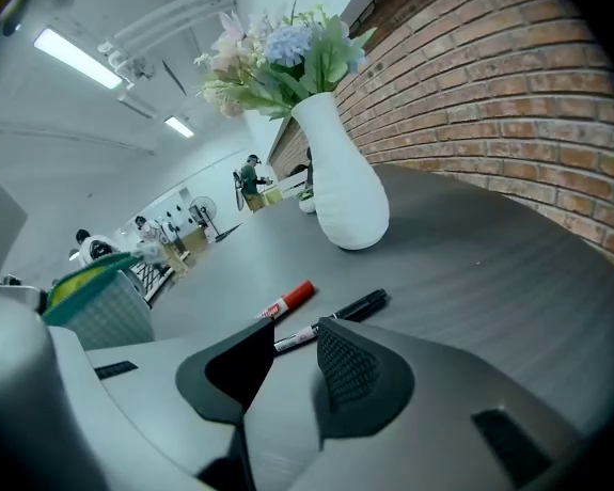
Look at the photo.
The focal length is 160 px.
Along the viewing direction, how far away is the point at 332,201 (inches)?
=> ~7.8 in
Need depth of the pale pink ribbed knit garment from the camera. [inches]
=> No pale pink ribbed knit garment in this image
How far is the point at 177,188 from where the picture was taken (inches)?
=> ~144.9 in
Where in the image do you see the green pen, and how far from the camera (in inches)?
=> Not in view
